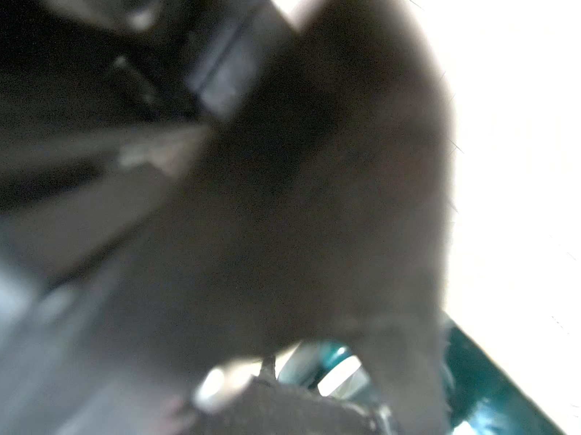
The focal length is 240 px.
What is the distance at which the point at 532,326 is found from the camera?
0.384 m

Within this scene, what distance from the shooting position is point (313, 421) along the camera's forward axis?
5.9 centimetres

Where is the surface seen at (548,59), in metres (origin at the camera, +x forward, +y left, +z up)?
(0.334, -0.331, 0.189)

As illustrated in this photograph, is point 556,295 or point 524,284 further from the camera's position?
point 524,284

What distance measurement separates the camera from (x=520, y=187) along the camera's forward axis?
0.401 meters

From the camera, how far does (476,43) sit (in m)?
0.395

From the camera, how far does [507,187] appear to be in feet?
1.370

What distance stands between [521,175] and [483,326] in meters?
0.230

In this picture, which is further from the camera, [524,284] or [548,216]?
[524,284]

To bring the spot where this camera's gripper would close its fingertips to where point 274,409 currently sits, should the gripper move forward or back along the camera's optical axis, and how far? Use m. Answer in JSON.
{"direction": "back", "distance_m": 0.033}

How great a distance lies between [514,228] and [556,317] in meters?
0.155

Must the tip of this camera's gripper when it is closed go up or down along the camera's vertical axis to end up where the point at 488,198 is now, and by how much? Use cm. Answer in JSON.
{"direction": "up", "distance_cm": 8.7}

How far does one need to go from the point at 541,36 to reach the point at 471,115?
4.49 inches

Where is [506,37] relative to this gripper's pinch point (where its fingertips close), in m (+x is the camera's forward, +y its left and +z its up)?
(0.273, -0.303, 0.291)

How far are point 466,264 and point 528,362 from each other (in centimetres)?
15.2

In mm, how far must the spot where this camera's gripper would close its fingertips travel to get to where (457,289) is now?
430

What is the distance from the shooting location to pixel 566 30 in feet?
1.032

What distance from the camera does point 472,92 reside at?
42.0 cm

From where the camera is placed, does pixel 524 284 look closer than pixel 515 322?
No

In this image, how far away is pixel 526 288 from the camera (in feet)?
1.391

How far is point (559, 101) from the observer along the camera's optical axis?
336mm

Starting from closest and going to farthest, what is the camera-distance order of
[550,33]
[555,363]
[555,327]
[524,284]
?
1. [550,33]
2. [555,363]
3. [555,327]
4. [524,284]

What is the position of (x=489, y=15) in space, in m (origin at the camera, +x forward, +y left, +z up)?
(0.372, -0.282, 0.267)

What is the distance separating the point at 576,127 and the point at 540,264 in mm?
204

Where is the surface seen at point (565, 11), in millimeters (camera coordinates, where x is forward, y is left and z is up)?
(311, -323, 226)

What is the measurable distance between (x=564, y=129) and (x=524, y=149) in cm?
4.5

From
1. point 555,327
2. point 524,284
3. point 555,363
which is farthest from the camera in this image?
point 524,284
